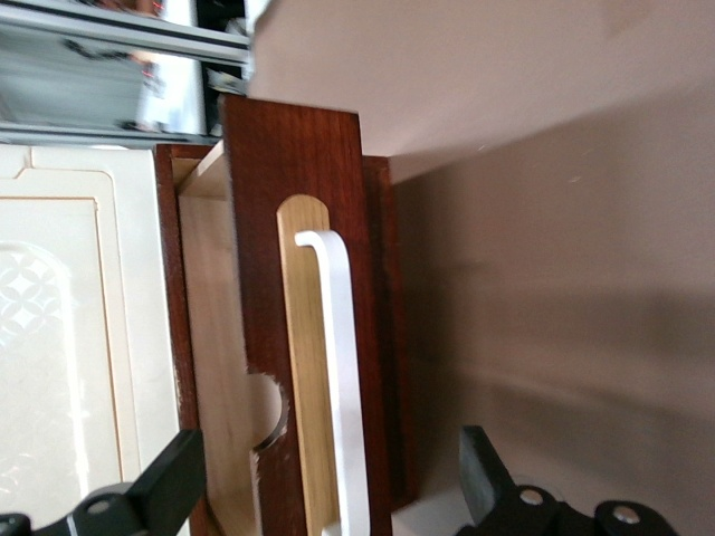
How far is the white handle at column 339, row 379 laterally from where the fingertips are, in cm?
0.2 centimeters right
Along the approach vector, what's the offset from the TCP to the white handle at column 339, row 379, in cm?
4.1 centimeters
